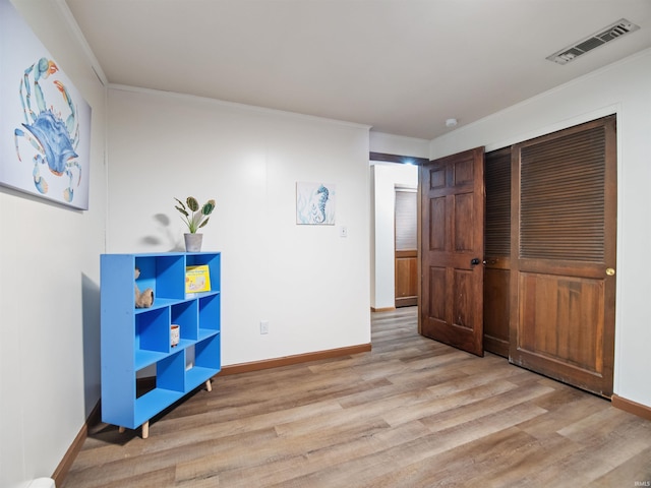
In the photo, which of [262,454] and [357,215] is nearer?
[262,454]

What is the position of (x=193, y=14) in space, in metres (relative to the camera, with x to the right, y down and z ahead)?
(-0.71, -1.24, 1.65)

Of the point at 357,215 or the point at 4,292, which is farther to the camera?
the point at 357,215

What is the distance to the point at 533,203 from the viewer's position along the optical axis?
2.71 meters

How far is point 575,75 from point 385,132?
1.70m

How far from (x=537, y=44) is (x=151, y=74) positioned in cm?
264

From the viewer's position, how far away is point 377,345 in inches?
138

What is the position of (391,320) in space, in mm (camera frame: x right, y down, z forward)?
(997, 1167, 4609)

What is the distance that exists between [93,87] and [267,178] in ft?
4.50

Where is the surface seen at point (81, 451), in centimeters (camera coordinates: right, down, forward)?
(-137, 117, 171)

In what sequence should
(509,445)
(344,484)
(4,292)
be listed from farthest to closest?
1. (509,445)
2. (344,484)
3. (4,292)

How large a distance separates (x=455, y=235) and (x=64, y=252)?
130 inches

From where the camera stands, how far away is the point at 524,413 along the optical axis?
2.08 m

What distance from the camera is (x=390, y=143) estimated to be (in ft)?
11.7

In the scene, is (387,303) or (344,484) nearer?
(344,484)

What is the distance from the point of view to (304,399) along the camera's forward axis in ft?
7.51

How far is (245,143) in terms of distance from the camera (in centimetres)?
277

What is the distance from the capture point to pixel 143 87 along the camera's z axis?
7.99 feet

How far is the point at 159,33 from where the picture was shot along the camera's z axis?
1796 mm

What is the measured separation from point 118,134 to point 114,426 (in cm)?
210

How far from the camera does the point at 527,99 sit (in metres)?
2.69

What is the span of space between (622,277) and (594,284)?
0.63ft

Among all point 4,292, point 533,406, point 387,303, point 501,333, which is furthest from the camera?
point 387,303
